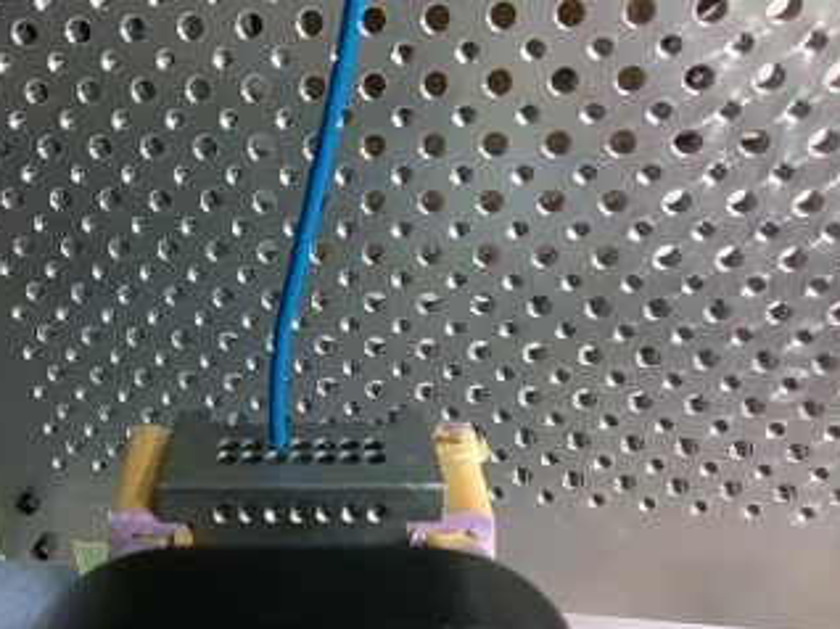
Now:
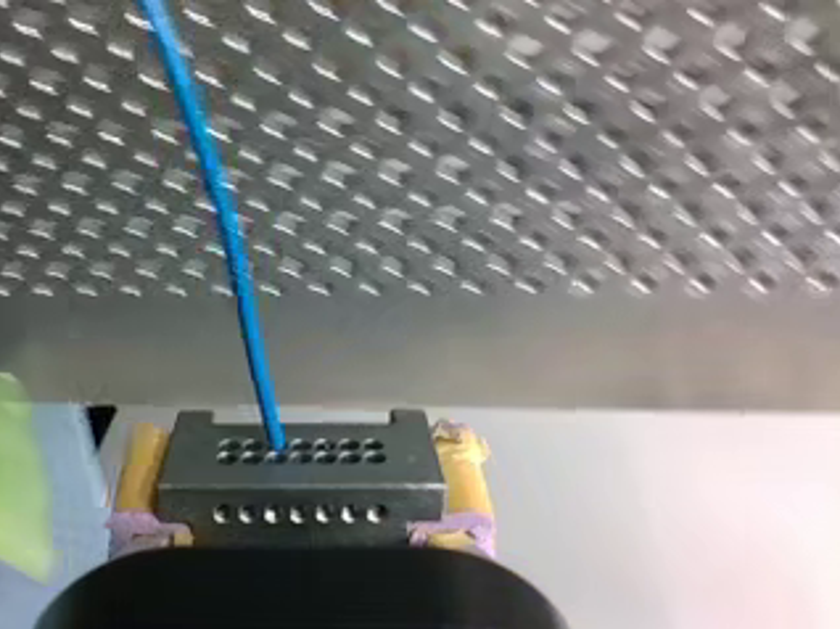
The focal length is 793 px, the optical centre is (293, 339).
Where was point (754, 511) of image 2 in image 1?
out of view
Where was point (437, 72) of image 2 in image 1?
[701, 327]
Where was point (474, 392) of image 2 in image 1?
[674, 607]
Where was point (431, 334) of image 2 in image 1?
[644, 550]
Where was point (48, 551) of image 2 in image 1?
out of view
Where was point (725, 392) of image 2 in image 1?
out of view
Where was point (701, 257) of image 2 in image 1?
out of view
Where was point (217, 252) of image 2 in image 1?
hidden
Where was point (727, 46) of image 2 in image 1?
out of view
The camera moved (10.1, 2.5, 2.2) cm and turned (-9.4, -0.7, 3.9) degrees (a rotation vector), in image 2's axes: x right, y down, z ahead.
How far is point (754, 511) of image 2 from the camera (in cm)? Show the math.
In image 1: out of view, so can't triangulate
Depth ≈ 36.5 cm
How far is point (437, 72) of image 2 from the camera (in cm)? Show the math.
In image 1: (701, 327)
Lens distortion: small
With the camera's turn undone = (701, 327) rotated by (9.4, 0.7, -3.9) degrees = (715, 166)
Disparity in x = 715 - 437 = 278 px
Pixels from centre = 715 - 293 = 422 px
Depth = (focal length · move right - pixels from centre · move ahead) / disparity = (793 · 10.1 - 422 · 2.2) / 278 = (8009.3 - 928.4) / 278 = 7080.9 / 278 = 25.5 cm
